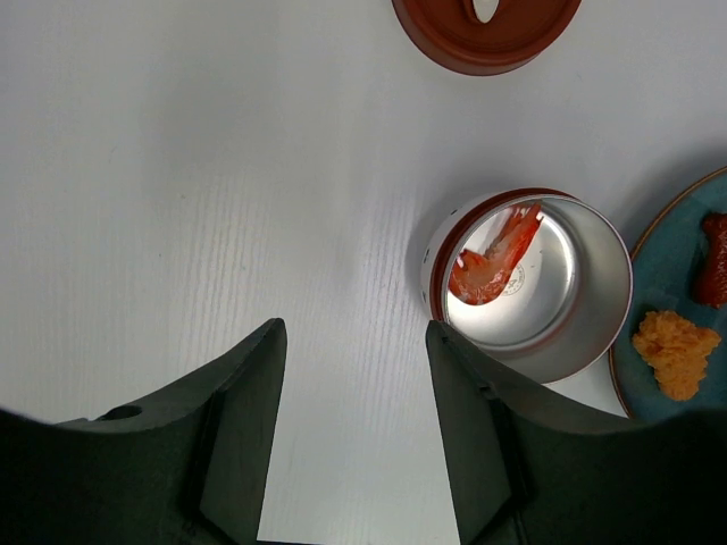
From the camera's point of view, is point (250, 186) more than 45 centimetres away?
No.
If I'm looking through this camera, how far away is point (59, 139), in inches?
10.3 inches.
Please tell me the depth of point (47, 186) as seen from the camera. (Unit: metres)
0.264 metres.
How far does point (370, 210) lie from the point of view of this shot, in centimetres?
28.3 centimetres.
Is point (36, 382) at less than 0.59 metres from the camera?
Yes.
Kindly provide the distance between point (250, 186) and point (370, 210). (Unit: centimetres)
7.7 centimetres.
